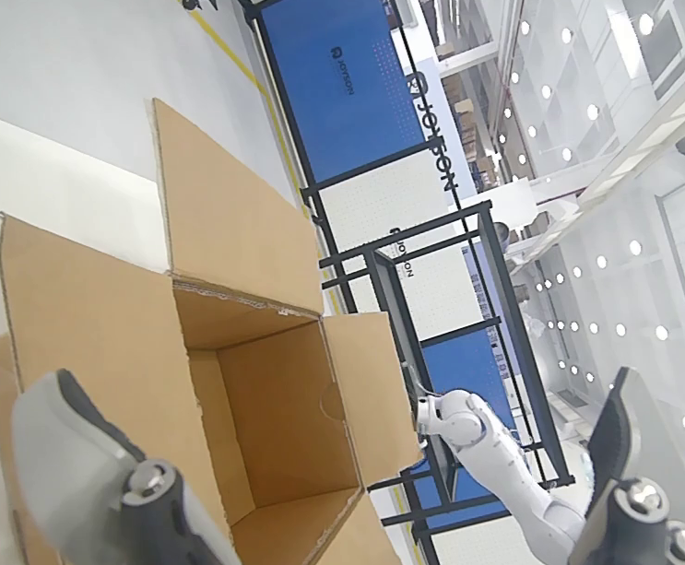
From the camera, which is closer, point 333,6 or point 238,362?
point 238,362

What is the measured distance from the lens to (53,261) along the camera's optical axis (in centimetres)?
20.1

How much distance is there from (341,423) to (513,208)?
5.35m

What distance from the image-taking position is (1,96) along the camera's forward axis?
4.045ft

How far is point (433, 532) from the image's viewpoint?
2939 millimetres

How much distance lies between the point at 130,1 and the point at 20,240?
231.3 cm

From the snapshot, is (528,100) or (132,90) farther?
(528,100)

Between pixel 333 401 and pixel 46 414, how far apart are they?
484mm

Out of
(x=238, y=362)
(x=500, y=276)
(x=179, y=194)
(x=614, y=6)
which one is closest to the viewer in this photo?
(x=179, y=194)

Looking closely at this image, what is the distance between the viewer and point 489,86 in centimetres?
596.6

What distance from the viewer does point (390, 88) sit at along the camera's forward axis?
11.260ft

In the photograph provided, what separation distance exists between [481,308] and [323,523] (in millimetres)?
3003

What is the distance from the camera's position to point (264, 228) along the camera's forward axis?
0.43 metres

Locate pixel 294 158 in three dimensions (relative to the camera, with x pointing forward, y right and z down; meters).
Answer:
(3.576, -0.351, -0.916)

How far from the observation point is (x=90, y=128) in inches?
60.46

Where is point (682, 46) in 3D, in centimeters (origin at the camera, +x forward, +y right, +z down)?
(387.6, 308.1, -219.1)

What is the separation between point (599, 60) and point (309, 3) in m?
3.13

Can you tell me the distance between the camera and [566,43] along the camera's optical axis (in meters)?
5.24

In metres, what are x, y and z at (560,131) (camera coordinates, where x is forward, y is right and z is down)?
(5.627, 2.764, -1.945)

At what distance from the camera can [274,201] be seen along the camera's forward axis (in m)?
0.48

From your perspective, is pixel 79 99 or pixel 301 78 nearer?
pixel 79 99

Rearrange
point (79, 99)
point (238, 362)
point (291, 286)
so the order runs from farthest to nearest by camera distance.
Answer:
point (79, 99), point (238, 362), point (291, 286)

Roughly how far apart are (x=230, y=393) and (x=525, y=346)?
0.86 metres
